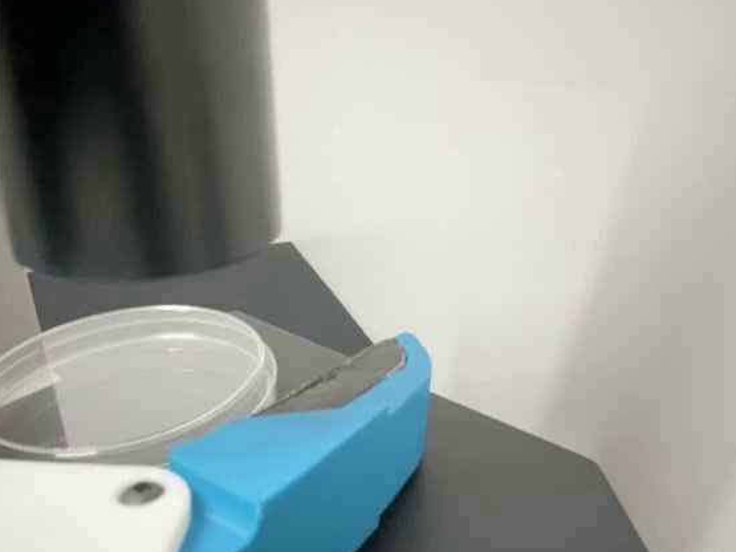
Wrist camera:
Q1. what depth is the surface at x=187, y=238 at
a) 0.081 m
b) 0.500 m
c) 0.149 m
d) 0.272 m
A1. a)

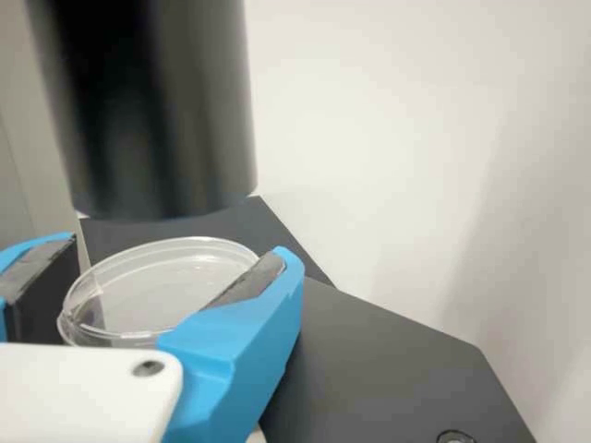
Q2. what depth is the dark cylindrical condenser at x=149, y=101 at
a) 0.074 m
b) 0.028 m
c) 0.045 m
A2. a)

